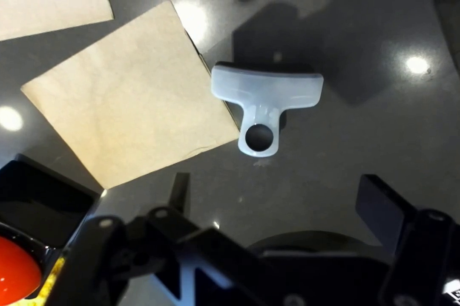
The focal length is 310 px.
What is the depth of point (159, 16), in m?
0.248
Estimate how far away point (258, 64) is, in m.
0.261
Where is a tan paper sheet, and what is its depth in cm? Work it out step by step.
Position in the image: (124, 99)
Edges: (94, 43), (161, 167)
Size in pixels = √((161 - 94)² + (167 - 43)²) = 141 px
Real size ≈ 13.1 cm
Distance = focal length · real size / size in pixels = 310 · 13.1 / 141 = 28.8 cm
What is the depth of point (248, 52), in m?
0.256
